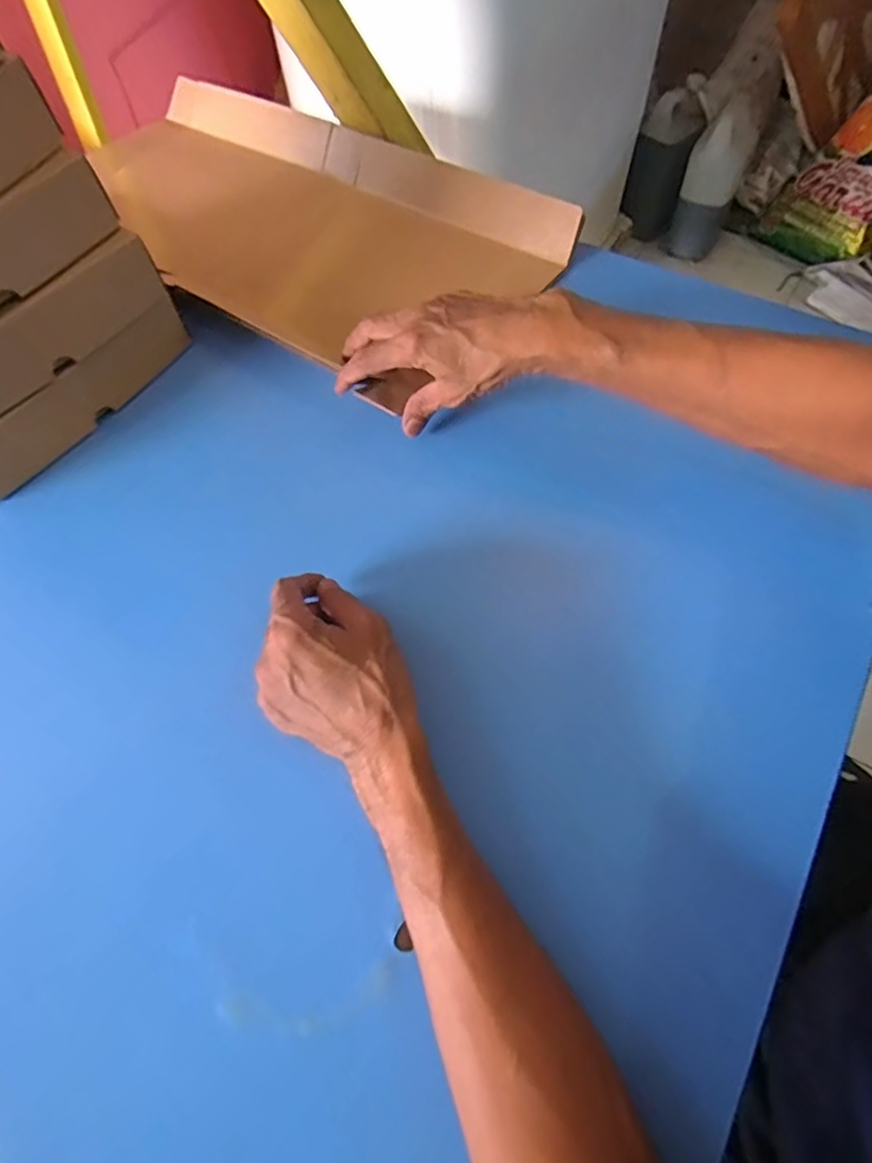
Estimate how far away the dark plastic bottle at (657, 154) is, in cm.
148.7
